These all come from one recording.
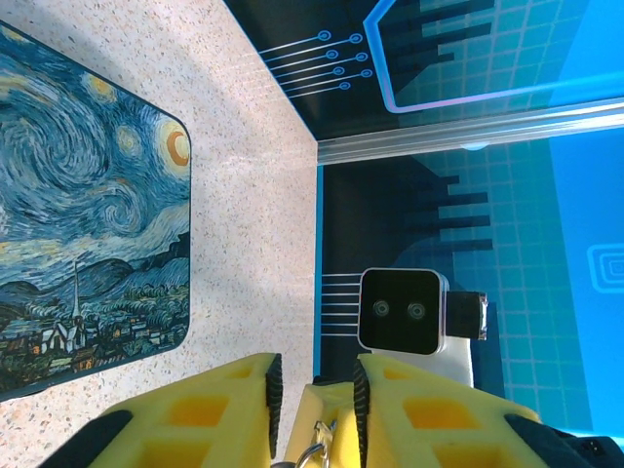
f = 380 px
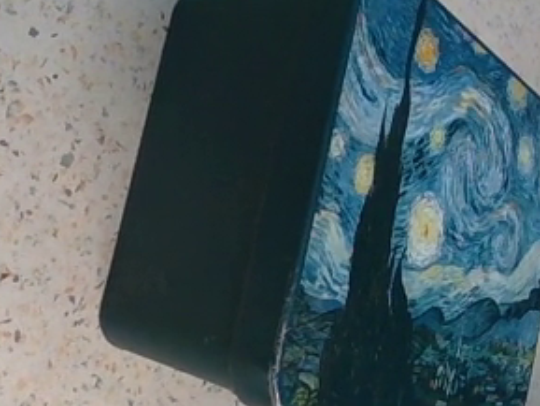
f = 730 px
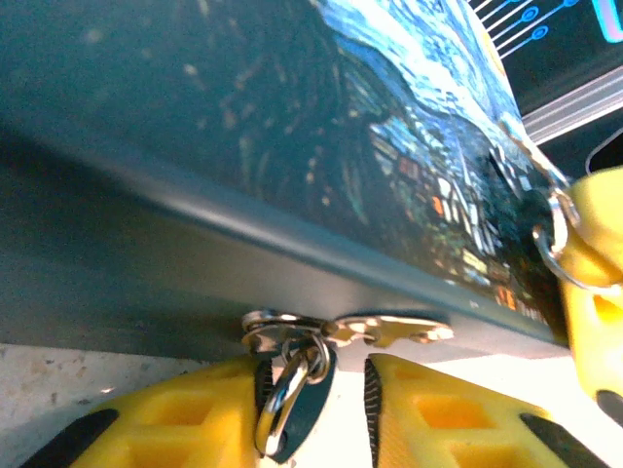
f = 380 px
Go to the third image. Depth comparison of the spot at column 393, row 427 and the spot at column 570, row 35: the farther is the spot at column 570, row 35.
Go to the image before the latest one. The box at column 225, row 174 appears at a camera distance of 209 mm.
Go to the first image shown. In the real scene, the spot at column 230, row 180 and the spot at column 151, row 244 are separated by 235 mm, point to point.
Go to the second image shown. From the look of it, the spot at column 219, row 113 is 217 mm from the camera.
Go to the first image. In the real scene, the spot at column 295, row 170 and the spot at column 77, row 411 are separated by 458 mm, point to point.
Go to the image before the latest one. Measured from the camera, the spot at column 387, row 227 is 217 mm away.
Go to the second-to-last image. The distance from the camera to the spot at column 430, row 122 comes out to 230 mm.
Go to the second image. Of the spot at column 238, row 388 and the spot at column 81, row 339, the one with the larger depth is the spot at column 81, row 339.
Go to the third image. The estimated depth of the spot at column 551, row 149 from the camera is 587 mm.
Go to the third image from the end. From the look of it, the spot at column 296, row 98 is 644 mm from the camera.
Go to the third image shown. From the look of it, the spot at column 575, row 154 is 568 mm from the camera.
